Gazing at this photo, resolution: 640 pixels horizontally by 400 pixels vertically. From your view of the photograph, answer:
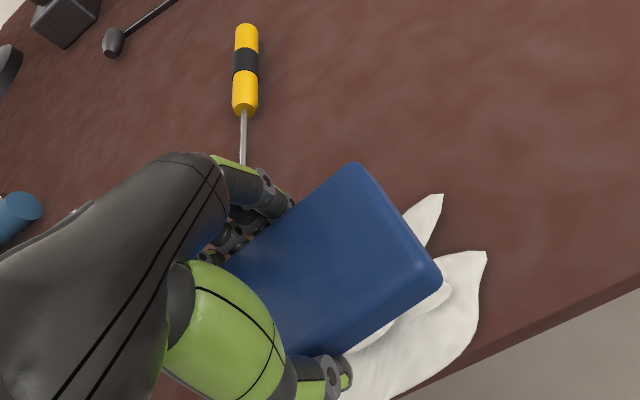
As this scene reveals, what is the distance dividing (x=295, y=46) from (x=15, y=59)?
3.994 ft

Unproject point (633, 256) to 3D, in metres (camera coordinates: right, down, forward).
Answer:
(0.174, 0.031, 0.211)

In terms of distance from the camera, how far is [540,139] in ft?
0.867

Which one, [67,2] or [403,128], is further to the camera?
[67,2]

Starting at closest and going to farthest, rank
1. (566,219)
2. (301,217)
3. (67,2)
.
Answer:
(301,217) → (566,219) → (67,2)

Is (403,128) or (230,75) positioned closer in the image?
(403,128)

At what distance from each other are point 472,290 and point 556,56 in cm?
18.8

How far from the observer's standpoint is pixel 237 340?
97 millimetres

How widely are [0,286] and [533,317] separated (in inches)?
9.68

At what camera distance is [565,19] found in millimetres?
293

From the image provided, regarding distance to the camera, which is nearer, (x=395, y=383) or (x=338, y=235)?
(x=338, y=235)

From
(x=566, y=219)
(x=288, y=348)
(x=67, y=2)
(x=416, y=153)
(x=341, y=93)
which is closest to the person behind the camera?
(x=288, y=348)

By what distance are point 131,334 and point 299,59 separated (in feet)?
1.386

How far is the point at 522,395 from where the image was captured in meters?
0.856

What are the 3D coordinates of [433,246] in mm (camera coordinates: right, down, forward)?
(81, 33, 272)

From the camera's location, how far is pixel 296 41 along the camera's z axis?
1.536 feet

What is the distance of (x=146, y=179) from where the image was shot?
0.111 metres

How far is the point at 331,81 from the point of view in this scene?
15.89 inches

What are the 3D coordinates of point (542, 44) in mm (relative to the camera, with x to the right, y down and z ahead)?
(172, -120, 294)

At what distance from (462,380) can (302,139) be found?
823 millimetres

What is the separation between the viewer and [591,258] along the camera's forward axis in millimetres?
221

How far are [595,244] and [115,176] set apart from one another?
1.913ft

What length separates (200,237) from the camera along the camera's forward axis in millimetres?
111
